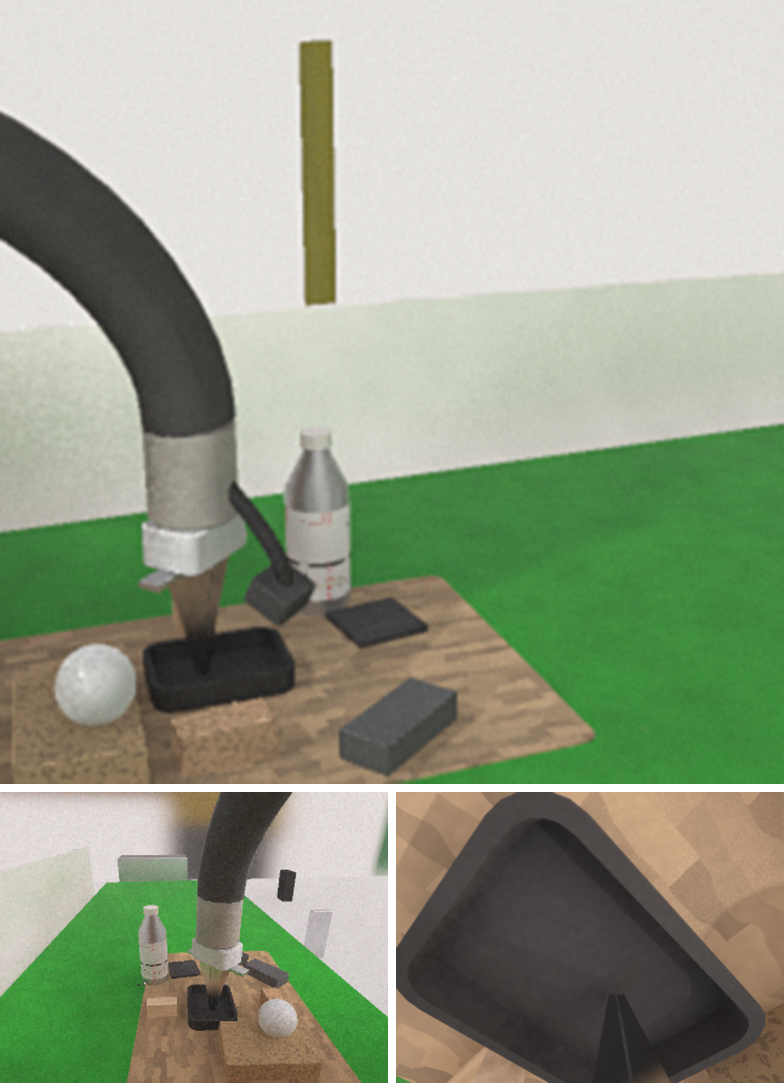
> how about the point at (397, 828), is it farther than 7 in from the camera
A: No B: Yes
A
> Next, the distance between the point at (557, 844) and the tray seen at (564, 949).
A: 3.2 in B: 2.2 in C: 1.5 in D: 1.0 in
C
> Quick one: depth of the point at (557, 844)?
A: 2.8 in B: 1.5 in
A
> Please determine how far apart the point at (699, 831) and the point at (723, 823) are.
0.3 in.
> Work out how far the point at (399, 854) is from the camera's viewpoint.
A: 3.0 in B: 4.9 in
A
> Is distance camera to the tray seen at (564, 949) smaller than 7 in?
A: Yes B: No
A
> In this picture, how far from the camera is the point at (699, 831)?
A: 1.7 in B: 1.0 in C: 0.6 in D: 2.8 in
D
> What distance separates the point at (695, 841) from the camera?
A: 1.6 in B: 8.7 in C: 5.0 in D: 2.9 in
D
